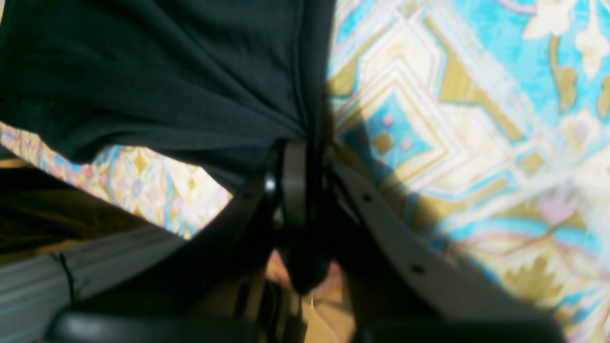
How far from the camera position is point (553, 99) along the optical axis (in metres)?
0.084

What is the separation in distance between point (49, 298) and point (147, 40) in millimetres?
258

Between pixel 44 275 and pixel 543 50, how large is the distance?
406 mm

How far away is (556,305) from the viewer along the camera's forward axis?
3.46 inches

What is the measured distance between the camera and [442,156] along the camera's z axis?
0.101 m

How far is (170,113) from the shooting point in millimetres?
157

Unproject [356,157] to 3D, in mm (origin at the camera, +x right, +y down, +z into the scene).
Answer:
(23, -6, 117)

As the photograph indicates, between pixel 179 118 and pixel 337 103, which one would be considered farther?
pixel 179 118

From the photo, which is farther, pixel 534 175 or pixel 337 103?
pixel 337 103

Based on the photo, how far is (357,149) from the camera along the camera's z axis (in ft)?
0.383

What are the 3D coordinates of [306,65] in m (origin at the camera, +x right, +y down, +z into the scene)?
(0.000, -0.047, 0.115)

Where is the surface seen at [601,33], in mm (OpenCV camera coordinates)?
(90, -42, 77)

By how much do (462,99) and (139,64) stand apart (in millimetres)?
182

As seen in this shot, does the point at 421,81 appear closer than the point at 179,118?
Yes

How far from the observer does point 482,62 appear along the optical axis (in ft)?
0.301

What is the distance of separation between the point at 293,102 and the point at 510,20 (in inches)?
3.28

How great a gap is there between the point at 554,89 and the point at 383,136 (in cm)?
5.6

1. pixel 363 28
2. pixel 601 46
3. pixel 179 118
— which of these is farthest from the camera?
pixel 179 118

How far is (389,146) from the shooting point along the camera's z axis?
110mm

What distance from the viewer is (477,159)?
0.313 ft

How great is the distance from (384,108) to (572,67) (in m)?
0.059

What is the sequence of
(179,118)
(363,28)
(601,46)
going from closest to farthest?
(601,46), (363,28), (179,118)

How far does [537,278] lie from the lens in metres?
0.090
